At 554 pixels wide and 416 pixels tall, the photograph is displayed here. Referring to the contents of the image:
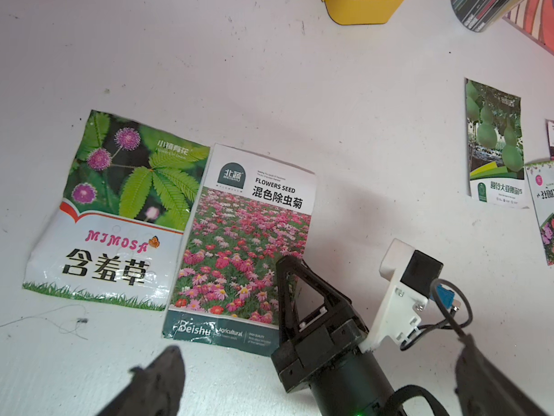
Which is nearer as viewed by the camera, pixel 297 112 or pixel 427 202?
pixel 297 112

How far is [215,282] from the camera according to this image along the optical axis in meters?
0.294

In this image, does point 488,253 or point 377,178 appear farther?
point 488,253

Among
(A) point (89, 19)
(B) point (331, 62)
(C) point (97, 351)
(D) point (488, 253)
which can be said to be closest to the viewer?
(C) point (97, 351)

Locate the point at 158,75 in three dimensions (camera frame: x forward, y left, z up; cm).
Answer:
(30.6, 11.3, 12.1)

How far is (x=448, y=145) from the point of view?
39.0cm

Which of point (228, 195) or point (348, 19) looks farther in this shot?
point (348, 19)

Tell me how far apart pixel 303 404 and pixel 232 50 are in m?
0.345

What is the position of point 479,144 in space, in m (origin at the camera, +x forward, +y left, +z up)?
(0.406, -0.298, 0.087)

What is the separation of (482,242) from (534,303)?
0.121m

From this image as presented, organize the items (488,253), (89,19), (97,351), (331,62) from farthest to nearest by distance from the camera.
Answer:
(488,253), (331,62), (89,19), (97,351)

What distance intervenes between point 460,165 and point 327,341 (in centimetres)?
31.5

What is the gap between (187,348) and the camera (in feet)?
0.934

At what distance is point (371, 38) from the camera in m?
0.377

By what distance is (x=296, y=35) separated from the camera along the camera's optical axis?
34.9 centimetres

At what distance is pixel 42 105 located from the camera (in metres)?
0.281

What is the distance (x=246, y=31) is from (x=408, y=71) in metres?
0.219

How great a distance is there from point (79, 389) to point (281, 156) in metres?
0.249

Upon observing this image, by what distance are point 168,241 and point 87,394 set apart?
121 millimetres

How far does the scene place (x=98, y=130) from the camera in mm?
286

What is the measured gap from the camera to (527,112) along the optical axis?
44.2 centimetres

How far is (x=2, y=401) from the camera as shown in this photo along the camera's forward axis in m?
0.254

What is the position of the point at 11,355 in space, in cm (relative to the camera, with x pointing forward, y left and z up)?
(25.8, 19.3, -10.1)
